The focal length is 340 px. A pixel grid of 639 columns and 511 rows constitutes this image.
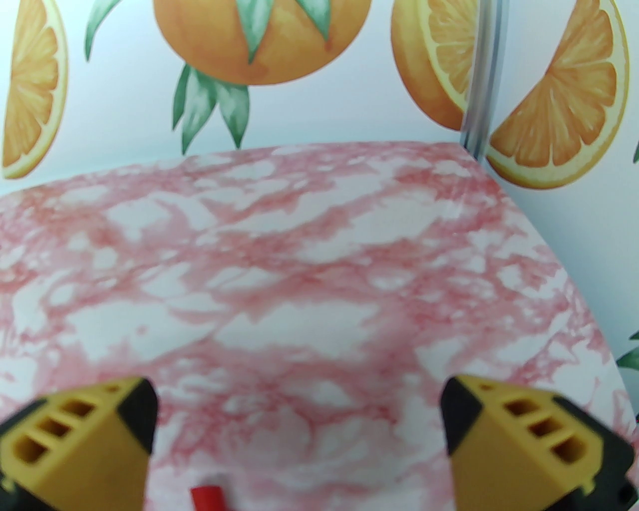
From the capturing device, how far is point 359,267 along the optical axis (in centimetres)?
26.3

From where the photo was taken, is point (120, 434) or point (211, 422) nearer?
point (120, 434)

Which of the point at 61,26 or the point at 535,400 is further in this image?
the point at 61,26

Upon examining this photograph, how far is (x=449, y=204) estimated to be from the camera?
0.324m

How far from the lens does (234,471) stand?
148 millimetres

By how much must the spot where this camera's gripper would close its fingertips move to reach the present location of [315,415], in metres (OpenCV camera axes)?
(0.007, 0.053, 0.085)

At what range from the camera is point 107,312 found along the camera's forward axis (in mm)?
229

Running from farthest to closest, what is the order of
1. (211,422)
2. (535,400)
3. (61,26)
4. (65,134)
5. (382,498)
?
(65,134) → (61,26) → (211,422) → (382,498) → (535,400)

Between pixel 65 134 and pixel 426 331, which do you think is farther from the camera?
pixel 65 134

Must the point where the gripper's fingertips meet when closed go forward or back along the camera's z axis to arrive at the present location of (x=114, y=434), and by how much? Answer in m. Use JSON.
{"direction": "back", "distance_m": 0.025}

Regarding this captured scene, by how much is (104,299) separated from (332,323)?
186 mm

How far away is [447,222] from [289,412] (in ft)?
0.749

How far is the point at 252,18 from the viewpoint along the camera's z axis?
1.075ft

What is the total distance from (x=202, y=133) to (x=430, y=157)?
0.304 meters

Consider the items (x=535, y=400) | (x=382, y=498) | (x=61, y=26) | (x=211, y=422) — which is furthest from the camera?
(x=61, y=26)

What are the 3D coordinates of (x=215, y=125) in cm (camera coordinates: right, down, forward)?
(-11.2, -15.4, 41.7)

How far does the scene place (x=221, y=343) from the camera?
213mm

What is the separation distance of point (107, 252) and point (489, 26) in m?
0.538

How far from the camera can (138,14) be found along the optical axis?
0.297 m

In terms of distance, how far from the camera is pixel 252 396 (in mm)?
184

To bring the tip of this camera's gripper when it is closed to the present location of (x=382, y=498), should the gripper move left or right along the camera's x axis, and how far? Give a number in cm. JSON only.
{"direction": "right", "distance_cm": 4.2}

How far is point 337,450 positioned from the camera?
0.158m

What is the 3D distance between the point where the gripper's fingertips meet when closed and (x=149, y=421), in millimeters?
51

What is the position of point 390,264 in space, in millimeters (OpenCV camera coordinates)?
(73, 19, 263)

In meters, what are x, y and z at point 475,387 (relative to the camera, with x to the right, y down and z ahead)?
(0.049, 0.041, 0.076)

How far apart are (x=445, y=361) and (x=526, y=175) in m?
0.298
